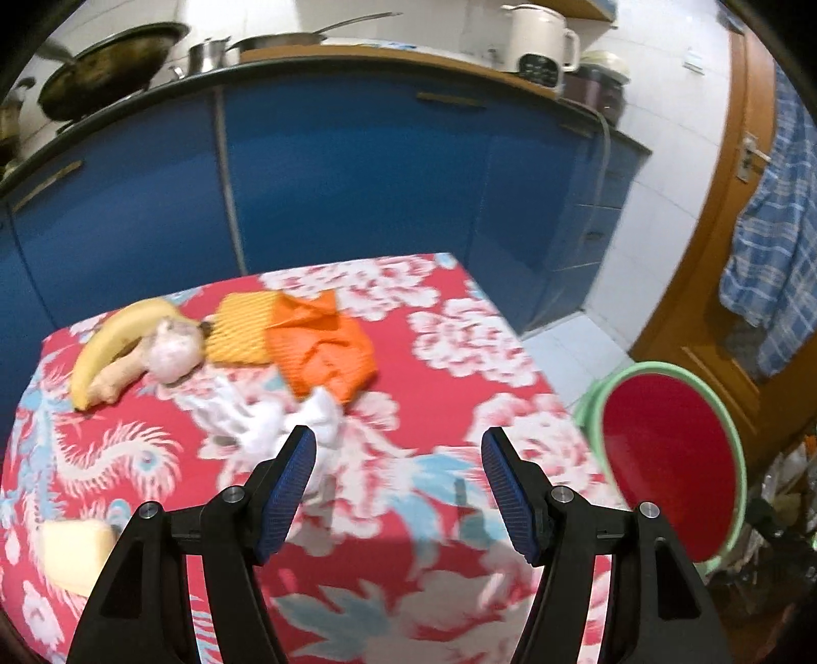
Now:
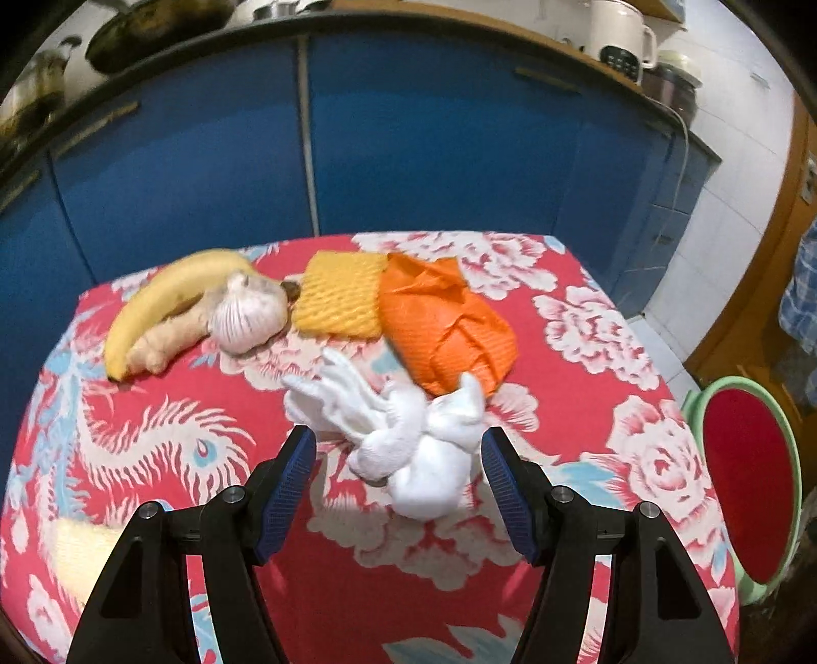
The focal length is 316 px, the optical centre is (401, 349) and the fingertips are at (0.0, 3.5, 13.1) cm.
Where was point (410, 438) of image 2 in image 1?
[270, 435]
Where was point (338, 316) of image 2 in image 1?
[238, 349]
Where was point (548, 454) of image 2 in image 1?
[404, 448]
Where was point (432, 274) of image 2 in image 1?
[306, 307]
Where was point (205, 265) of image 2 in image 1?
[142, 313]
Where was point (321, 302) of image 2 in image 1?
[226, 338]
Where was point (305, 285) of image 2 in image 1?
[215, 325]
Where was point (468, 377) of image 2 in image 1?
[320, 389]
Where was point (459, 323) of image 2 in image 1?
[318, 347]
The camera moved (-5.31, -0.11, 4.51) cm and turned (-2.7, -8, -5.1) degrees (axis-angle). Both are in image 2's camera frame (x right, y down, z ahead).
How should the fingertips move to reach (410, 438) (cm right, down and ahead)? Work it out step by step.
In image 1: (270, 435)
Lens distortion: too large to triangulate
Depth ≈ 11.4 cm
Right of the camera = (x - centre x) · depth / focal length = (410 - 401) · 11.4 / 316 = 0.3 cm
Down from the camera = (y - centre y) · depth / focal length = (438 - 349) · 11.4 / 316 = 3.2 cm
From the fingertips = (right, down, depth) - fingertips = (0.3, 3.2, 11.4) - (0.0, 3.5, 13.1) = (0.3, -0.3, -1.7) cm
Between the fingers? yes
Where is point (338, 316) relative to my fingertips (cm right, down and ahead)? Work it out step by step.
In image 1: (238, 349)
Lens distortion: too large to triangulate
Depth ≈ 18.2 cm
Right of the camera = (x - centre x) · depth / focal length = (338 - 401) · 18.2 / 316 = -3.6 cm
Down from the camera = (y - centre y) · depth / focal length = (316 - 349) · 18.2 / 316 = -1.9 cm
From the fingertips = (right, down, depth) - fingertips = (-3.6, -1.9, 18.2) - (0.0, 3.5, 13.1) = (-3.6, -5.4, 5.1) cm
Between the fingers? no
